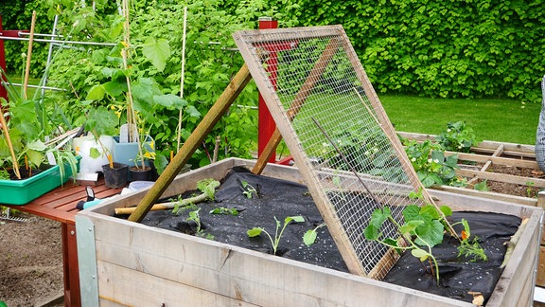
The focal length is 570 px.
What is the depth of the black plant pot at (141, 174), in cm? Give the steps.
Edges: (129, 174), (150, 174)
Actual size ≈ 10.0 cm
Apparent size = 150 − 129 = 21 px
Distance from the camera = focal length × actual size / apparent size = 570 × 10.0 / 21 = 271.4 cm
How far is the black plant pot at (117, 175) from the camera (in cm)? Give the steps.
Edges: (102, 172), (129, 172)
Actual size ≈ 12.2 cm
Apparent size = 129 − 102 = 27 px
Distance from the camera = focal length × actual size / apparent size = 570 × 12.2 / 27 = 257.6 cm
